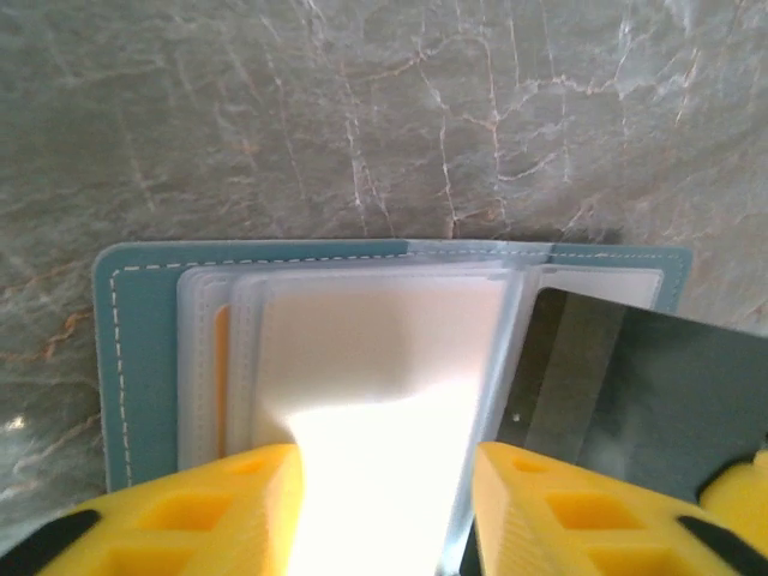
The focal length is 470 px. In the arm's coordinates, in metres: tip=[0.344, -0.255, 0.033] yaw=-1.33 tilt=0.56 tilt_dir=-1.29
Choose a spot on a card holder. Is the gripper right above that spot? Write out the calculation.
Card holder: pixel (135, 360)
Going straight down, the gripper lands at: (364, 440)
Gap right in the image ≈ -0.037 m
Gap up in the image ≈ 0.028 m
Image right, in the arm's axes = (cos(yaw), sin(yaw)) = (cos(-1.33), sin(-1.33)) = (0.238, -0.971)
Image up, in the arm's axes = (-sin(yaw), cos(yaw)) = (0.971, 0.238)
Move = gap right × image right + gap up × image up = -0.037 × (0.238, -0.971) + 0.028 × (0.971, 0.238) = (0.018, 0.043) m
Goal = tip + move = (0.344, -0.255) + (0.018, 0.043) = (0.362, -0.212) m
Length of the move = √(0.018² + 0.043²) = 0.047 m
Lined up (within 0.02 m)? 0.047 ≥ 0.02, so no
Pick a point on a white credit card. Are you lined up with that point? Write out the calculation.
White credit card: pixel (372, 348)
Going straight down, the gripper lands at: (364, 440)
Gap right in the image ≈ 0.003 m
Gap up in the image ≈ 0.021 m
Image right, in the arm's axes = (cos(yaw), sin(yaw)) = (cos(-1.33), sin(-1.33)) = (0.238, -0.971)
Image up, in the arm's axes = (-sin(yaw), cos(yaw)) = (0.971, 0.238)
Move = gap right × image right + gap up × image up = 0.003 × (0.238, -0.971) + 0.021 × (0.971, 0.238) = (0.021, 0.002) m
Goal = tip + move = (0.344, -0.255) + (0.021, 0.002) = (0.365, -0.253) m
Length of the move = √(0.021² + 0.002²) = 0.021 m
Lined up (within 0.02 m)? 0.021 ≥ 0.02, so no
